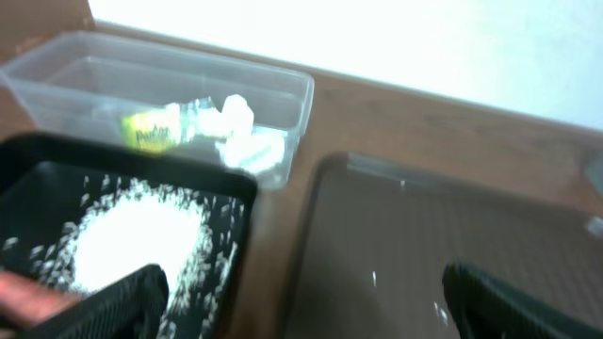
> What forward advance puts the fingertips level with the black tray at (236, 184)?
The black tray at (236, 184): 23.7 centimetres.
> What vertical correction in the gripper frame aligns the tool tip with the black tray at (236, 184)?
It's 9.6 centimetres down in the gripper's frame.
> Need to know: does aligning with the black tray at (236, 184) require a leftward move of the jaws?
yes
